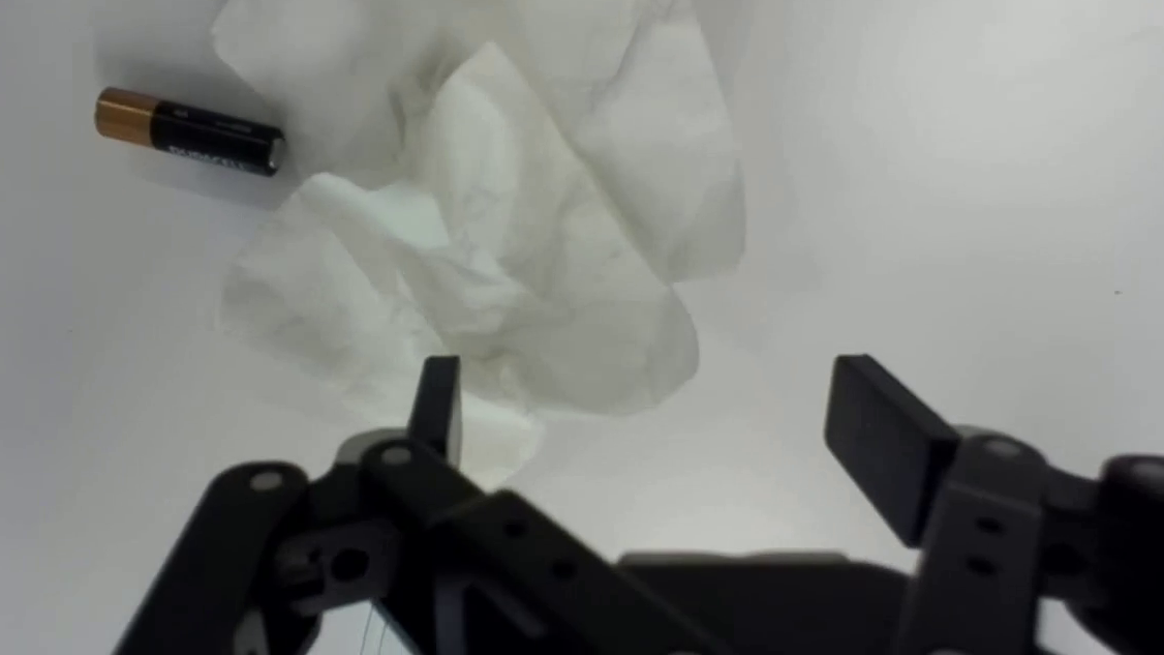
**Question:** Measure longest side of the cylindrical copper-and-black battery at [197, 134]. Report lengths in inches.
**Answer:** 2 in

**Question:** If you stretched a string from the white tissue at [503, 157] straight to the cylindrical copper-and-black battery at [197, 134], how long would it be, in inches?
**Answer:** 3 in

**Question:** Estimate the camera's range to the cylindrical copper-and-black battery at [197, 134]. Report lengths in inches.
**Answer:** 8 in

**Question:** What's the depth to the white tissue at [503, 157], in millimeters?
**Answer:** 182 mm

